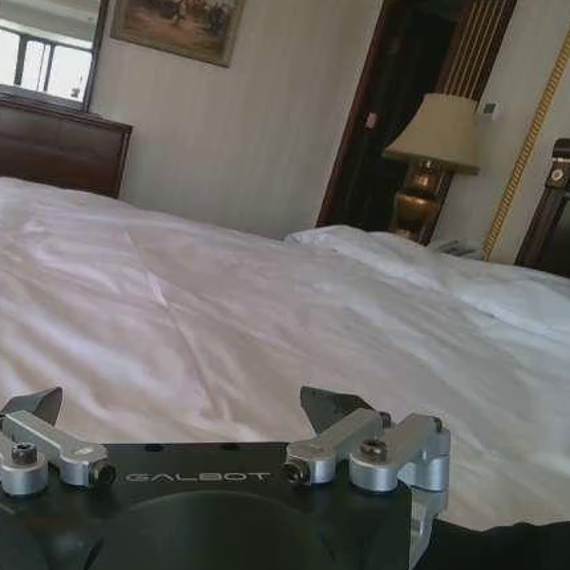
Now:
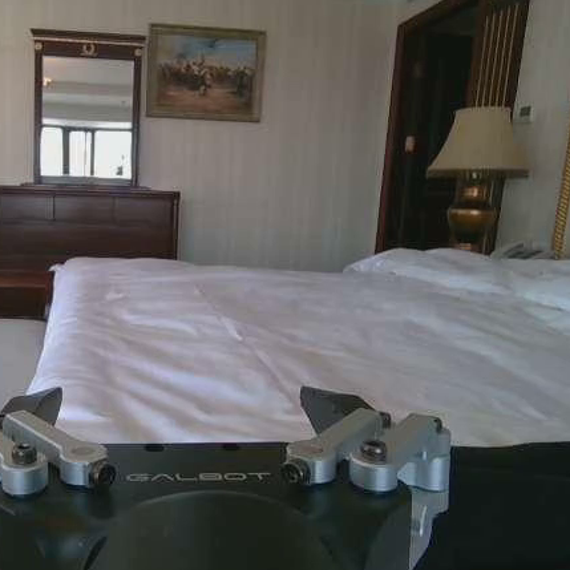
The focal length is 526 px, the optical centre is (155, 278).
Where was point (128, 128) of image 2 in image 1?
[89, 47]
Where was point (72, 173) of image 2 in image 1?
[23, 85]
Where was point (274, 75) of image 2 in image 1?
[252, 19]
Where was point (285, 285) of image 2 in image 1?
[225, 245]
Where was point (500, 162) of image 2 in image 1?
[455, 155]
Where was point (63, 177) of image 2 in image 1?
[10, 87]
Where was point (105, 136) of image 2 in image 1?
[65, 52]
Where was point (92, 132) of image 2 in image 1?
[51, 45]
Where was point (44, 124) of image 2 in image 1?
out of view
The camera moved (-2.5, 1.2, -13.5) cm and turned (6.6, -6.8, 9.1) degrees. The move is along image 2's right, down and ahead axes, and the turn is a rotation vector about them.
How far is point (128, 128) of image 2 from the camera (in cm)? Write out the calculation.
Same point in image 1: (89, 47)
Lens distortion: small
Without the rotation = (89, 47) rotated by (-6.6, 6.8, -9.1) degrees = (124, 126)
Disparity in x = 124 - 128 = -4 px, too small to triangulate
Estimated depth ≈ 356.2 cm
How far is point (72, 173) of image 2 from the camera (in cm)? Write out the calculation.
Same point in image 1: (23, 85)
Lens distortion: small
Without the rotation = (23, 85) rotated by (-6.6, 6.8, -9.1) degrees = (68, 172)
Disparity in x = 68 - 72 = -4 px, too small to triangulate
Estimated depth ≈ 357.2 cm
